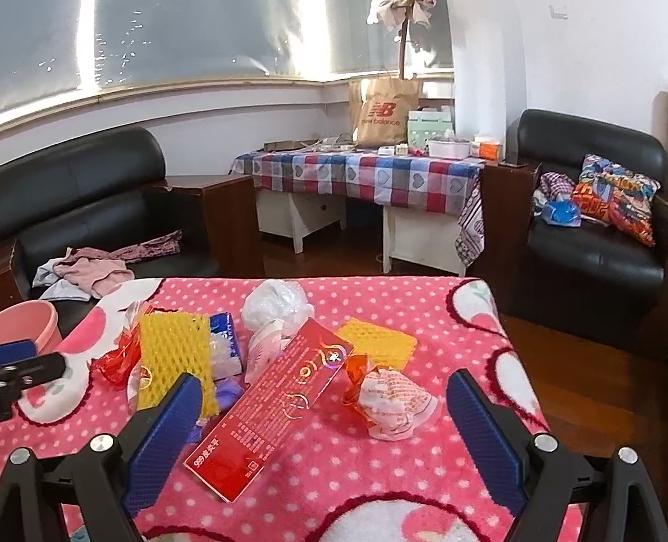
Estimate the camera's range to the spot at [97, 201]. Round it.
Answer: 99 centimeters
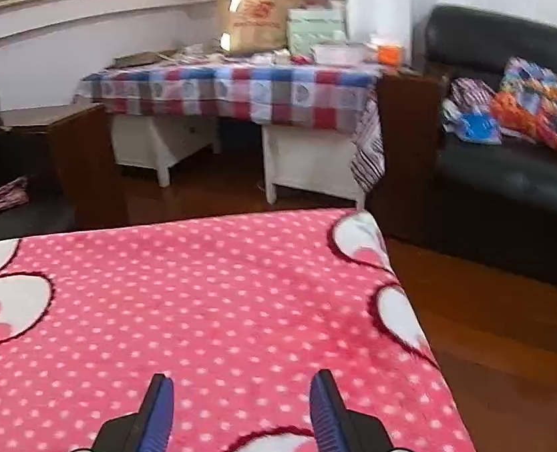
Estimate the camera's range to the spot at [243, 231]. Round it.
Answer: 44 centimeters
